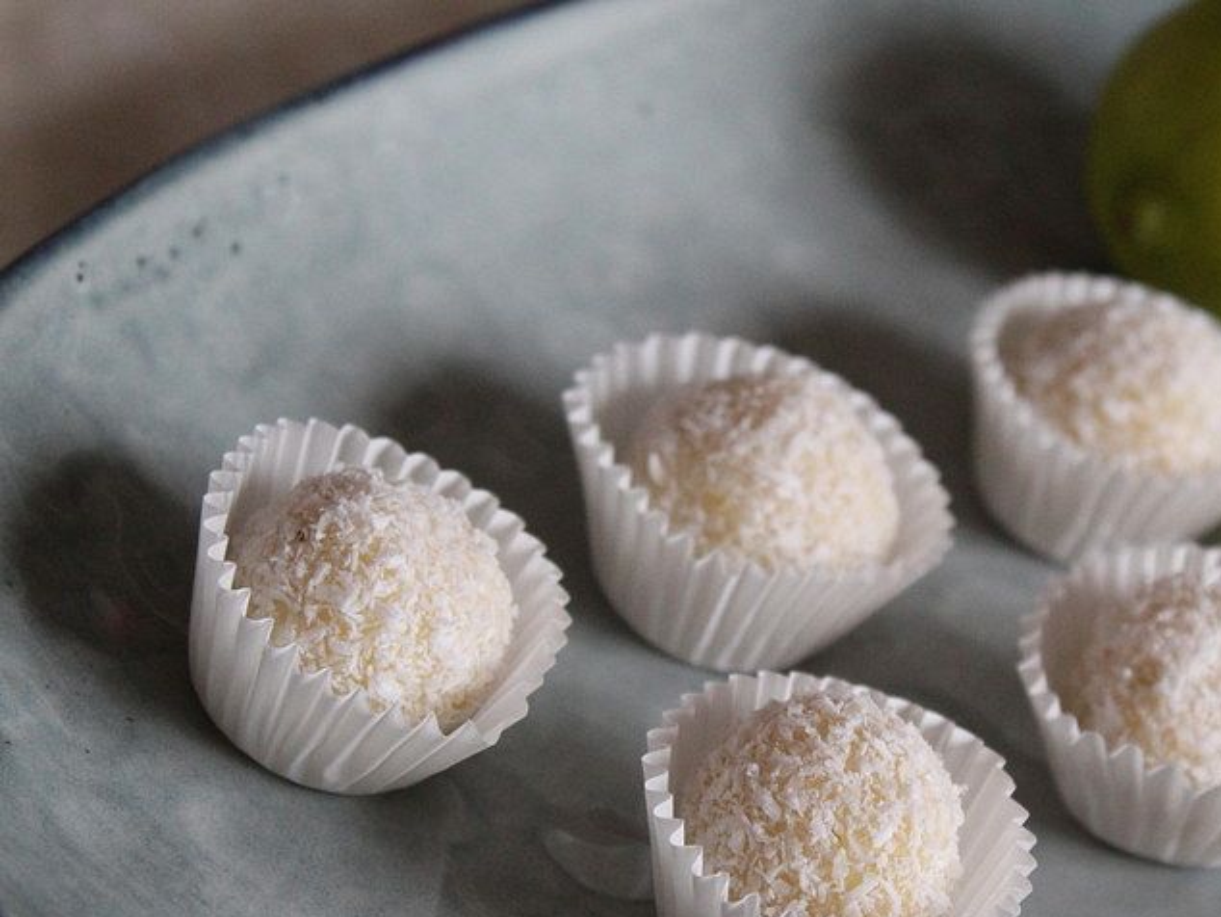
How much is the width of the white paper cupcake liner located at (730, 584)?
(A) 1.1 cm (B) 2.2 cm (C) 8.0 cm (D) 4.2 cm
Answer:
(D) 4.2 cm
